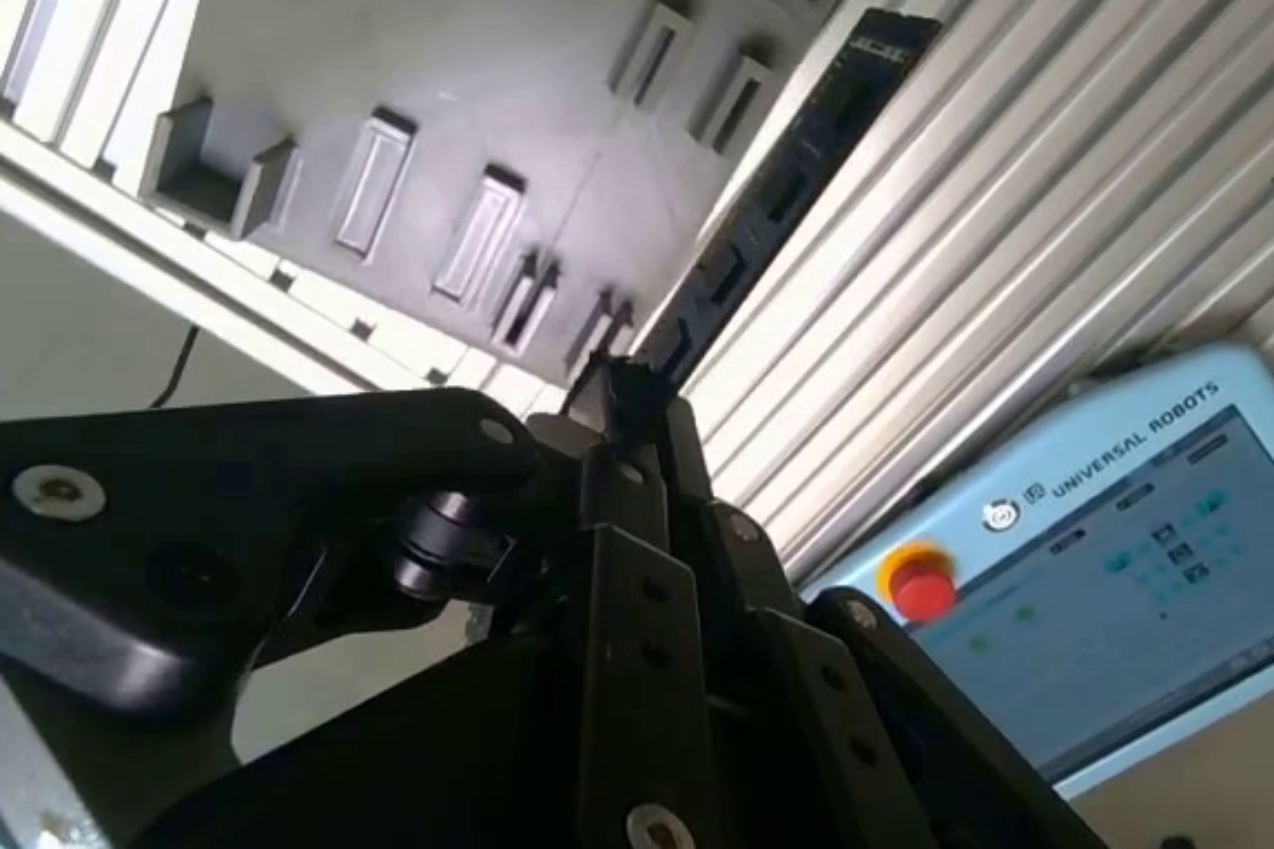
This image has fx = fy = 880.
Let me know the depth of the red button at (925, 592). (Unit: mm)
roughly 405 mm
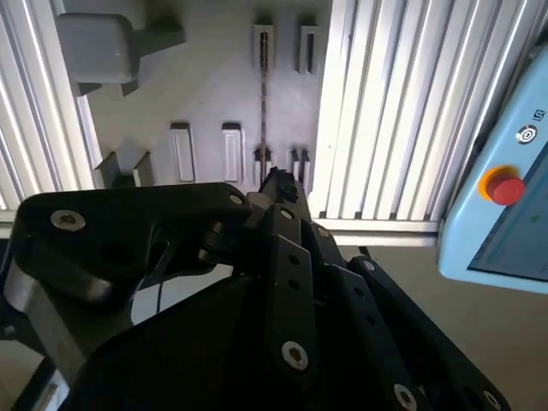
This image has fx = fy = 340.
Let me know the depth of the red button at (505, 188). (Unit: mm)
roughly 305 mm
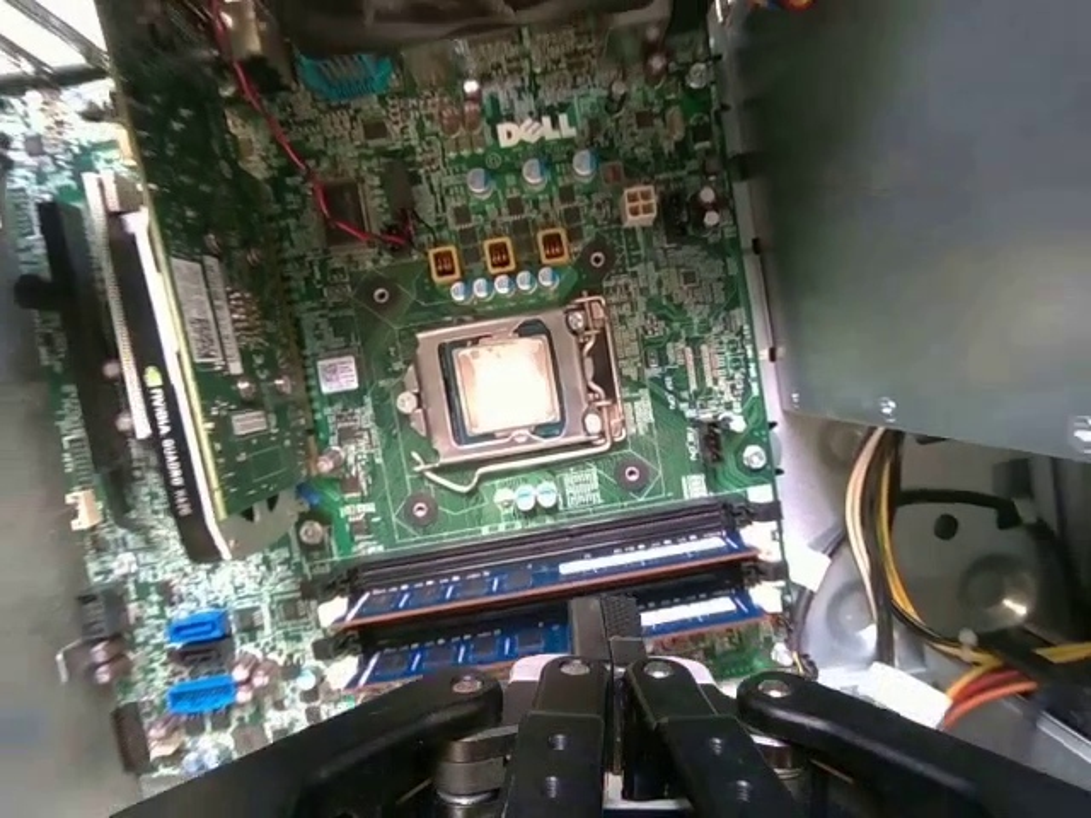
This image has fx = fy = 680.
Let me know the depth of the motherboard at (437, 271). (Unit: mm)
roughly 229 mm
